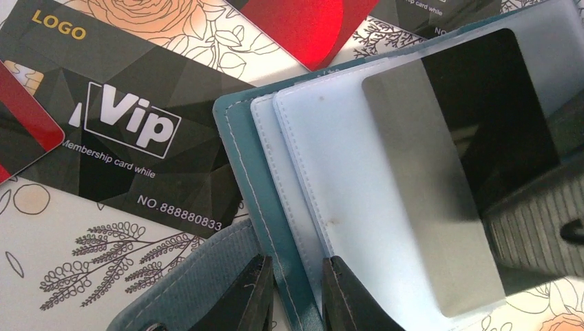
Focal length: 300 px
- Which arrow key, left or right, moves a cursor on this image from the black VIP card at (127, 94) toward the red card at (31, 134)?
[A] left
[B] right
- A
- If a text caption were centered exactly between the red card at (31, 134) and the black VIP card at (127, 94), on which side of the caption would the black VIP card at (127, 94) be: right or left?
[A] left
[B] right
- B
